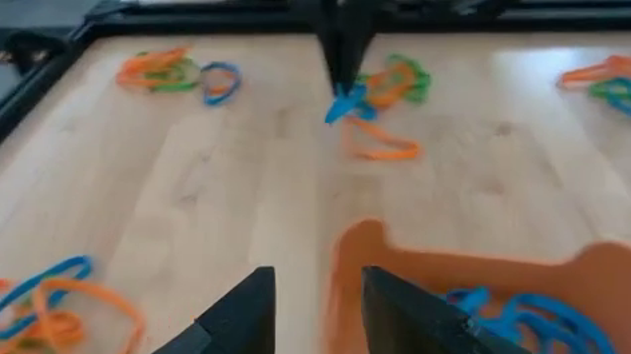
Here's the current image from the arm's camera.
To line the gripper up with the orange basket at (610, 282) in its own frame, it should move 15.7 centimeters right and 4.9 centimeters down.
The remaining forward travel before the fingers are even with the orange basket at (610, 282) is 9.7 centimeters.
